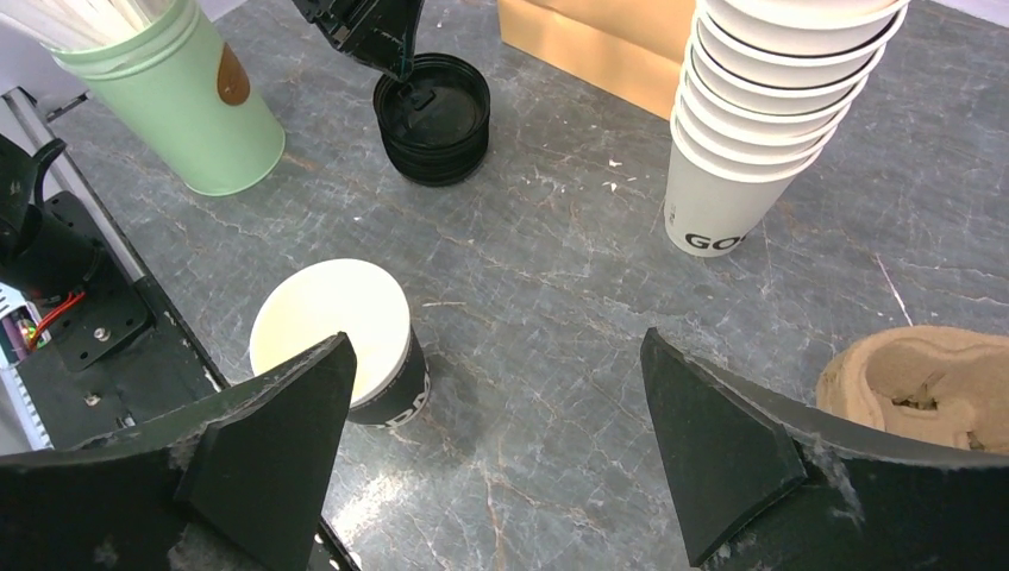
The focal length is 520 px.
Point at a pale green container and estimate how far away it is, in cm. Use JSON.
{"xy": [149, 74], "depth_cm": 36.9}
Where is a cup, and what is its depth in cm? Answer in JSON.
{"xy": [342, 296], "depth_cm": 29.1}
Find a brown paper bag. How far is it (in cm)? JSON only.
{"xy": [610, 41], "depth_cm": 43.9}
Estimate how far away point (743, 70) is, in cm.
23.6
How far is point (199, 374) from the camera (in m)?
0.40
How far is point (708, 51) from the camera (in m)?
0.24
